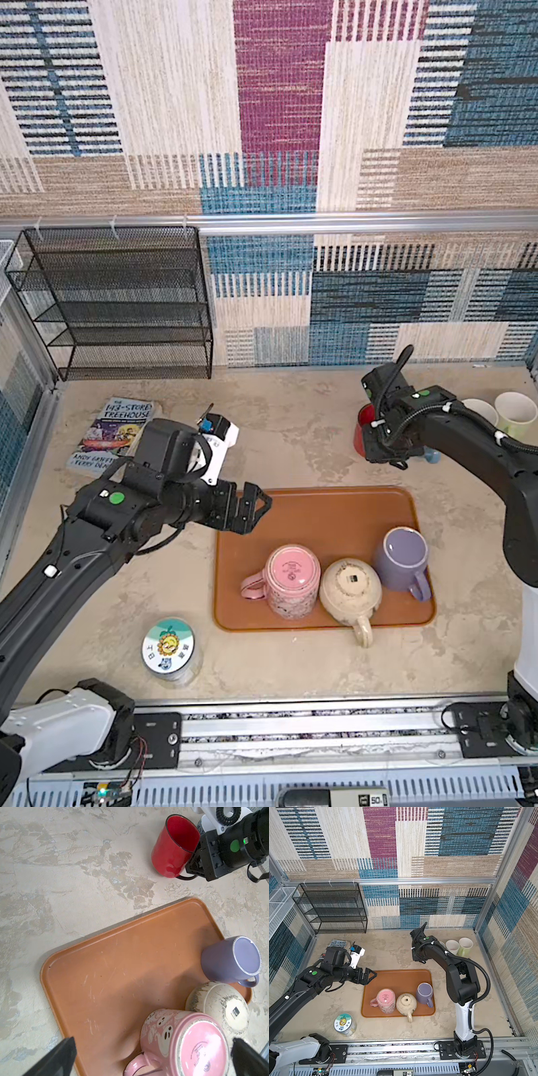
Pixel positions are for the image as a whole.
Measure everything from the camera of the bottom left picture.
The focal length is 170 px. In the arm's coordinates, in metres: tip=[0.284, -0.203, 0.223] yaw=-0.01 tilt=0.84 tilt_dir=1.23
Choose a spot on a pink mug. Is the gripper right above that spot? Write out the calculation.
Pink mug: pixel (184, 1047)
Going straight down, the gripper lands at: (110, 1009)
Gap right in the image ≈ 0.074 m
Gap up in the image ≈ -0.035 m
Image right, in the arm's axes = (cos(yaw), sin(yaw)) = (cos(-0.01), sin(-0.01)) = (1.000, -0.010)
Image up, in the arm's axes = (-sin(yaw), cos(yaw)) = (0.010, 1.000)
Move = gap right · image right + gap up · image up = 0.074 · (1.000, -0.010) + (-0.035) · (0.010, 1.000) = (0.074, -0.036) m
Target = tip + move = (0.284, -0.203) + (0.074, -0.036) = (0.358, -0.239) m
Distance to move = √(0.074² + (-0.036)²) = 0.082 m
Lined up (within 0.02 m)? 0.082 ≥ 0.02, so no
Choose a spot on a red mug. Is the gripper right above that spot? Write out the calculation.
Red mug: pixel (176, 847)
Going straight down, the gripper lands at: (110, 1009)
Gap right in the image ≈ 0.101 m
Gap up in the image ≈ 0.284 m
Image right, in the arm's axes = (cos(yaw), sin(yaw)) = (cos(-0.01), sin(-0.01)) = (1.000, -0.010)
Image up, in the arm's axes = (-sin(yaw), cos(yaw)) = (0.010, 1.000)
Move = gap right · image right + gap up · image up = 0.101 · (1.000, -0.010) + 0.284 · (0.010, 1.000) = (0.104, 0.283) m
Target = tip + move = (0.284, -0.203) + (0.104, 0.283) = (0.388, 0.080) m
Distance to move = √(0.104² + 0.283²) = 0.302 m
Lined up (within 0.02 m)? 0.302 ≥ 0.02, so no
